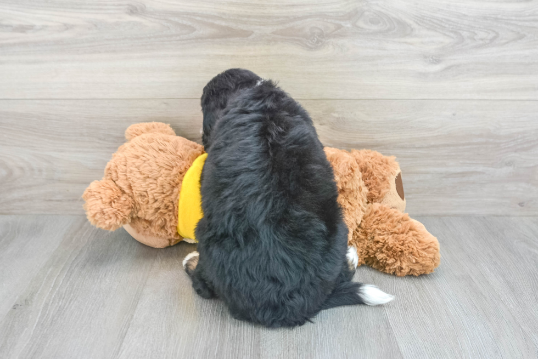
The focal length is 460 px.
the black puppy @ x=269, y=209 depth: 47 cm
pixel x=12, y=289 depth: 58 cm
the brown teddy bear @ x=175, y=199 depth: 59 cm
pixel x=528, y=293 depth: 58 cm
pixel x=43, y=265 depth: 62 cm
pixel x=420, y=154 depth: 71 cm
